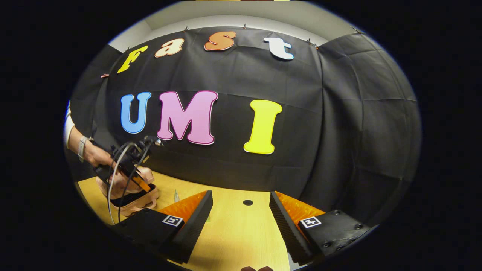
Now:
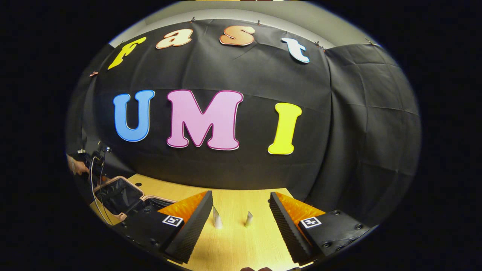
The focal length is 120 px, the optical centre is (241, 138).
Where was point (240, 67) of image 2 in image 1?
[218, 69]
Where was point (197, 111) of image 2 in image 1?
[180, 109]
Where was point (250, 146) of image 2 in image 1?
[227, 142]
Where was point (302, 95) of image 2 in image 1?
[283, 92]
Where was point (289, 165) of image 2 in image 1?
[270, 167]
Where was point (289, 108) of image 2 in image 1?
[266, 105]
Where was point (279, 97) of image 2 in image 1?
[256, 95]
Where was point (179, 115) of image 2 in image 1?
[167, 112]
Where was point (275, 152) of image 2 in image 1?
[251, 150]
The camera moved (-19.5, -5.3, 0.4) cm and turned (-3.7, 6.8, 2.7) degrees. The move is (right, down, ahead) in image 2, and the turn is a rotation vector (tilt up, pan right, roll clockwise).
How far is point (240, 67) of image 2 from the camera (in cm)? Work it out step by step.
In image 1: (218, 69)
Lens distortion: too large to triangulate
Estimated depth ≈ 48.1 cm
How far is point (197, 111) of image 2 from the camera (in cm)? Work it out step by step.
In image 1: (180, 109)
Lens distortion: too large to triangulate
Estimated depth ≈ 49.8 cm
